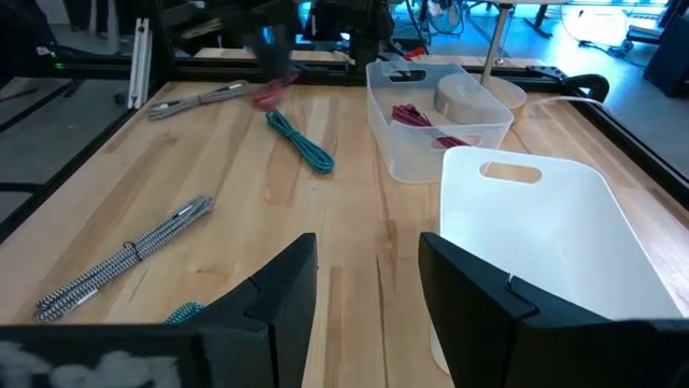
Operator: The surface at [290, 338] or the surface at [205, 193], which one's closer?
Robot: surface at [290, 338]
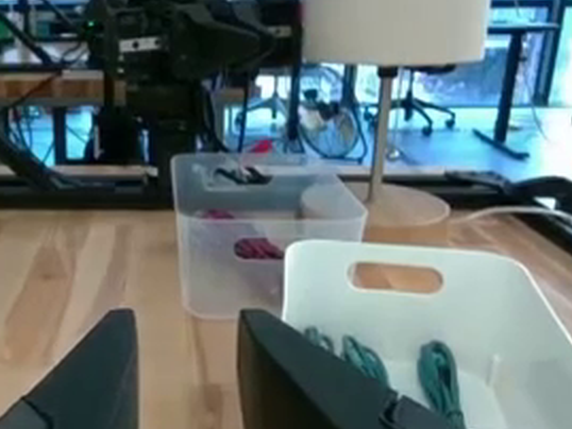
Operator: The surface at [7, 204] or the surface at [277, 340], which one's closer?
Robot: surface at [277, 340]
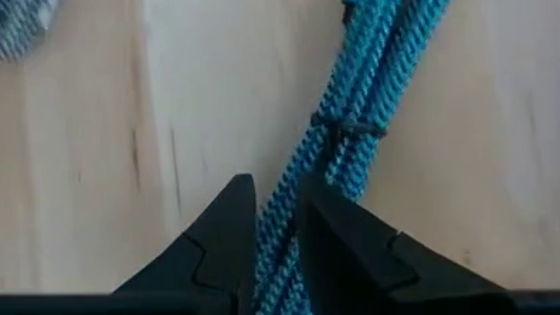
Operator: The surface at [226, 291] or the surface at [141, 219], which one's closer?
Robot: surface at [226, 291]
